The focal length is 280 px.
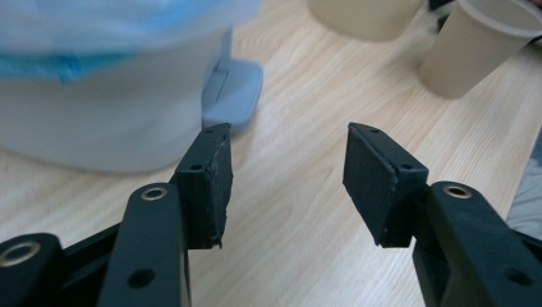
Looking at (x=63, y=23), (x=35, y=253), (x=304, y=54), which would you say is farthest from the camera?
(x=304, y=54)

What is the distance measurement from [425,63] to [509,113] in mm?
106

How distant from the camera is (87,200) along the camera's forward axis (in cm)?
18.3

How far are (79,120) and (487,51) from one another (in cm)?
31.4

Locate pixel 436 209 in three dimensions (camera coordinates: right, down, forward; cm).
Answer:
(4.1, 1.4, 6.8)

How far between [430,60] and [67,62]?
0.31 meters

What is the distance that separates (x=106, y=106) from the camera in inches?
5.77

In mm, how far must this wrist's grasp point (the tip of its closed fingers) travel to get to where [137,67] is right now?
84

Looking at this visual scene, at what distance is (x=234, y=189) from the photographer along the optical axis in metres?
0.20

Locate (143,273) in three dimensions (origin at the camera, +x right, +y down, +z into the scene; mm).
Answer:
(-24, 23, 53)

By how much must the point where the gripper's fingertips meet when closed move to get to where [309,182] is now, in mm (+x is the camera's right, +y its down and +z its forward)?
(20, 20, 103)

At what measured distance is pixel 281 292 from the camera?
16.9 cm

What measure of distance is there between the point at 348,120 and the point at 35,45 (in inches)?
8.79

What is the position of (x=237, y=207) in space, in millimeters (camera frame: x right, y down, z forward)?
(-24, 38, 195)

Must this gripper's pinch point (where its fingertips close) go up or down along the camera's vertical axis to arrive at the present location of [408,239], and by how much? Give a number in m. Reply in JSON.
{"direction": "down", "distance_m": 0.024}

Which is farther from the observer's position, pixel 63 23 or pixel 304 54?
pixel 304 54

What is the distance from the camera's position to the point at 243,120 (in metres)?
0.20

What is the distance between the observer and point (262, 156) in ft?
0.72

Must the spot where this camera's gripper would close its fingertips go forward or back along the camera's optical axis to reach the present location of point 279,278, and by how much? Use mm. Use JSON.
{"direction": "forward", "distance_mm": 61}

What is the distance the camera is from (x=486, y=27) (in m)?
0.22

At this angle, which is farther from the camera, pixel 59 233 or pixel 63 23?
pixel 59 233

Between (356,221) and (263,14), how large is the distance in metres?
0.26

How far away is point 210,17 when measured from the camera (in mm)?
115

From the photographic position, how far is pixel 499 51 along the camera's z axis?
0.773 ft

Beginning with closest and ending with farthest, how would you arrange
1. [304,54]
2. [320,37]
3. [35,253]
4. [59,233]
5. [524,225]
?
1. [35,253]
2. [59,233]
3. [524,225]
4. [304,54]
5. [320,37]

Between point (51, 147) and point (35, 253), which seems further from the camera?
point (51, 147)

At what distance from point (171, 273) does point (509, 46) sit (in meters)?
0.30
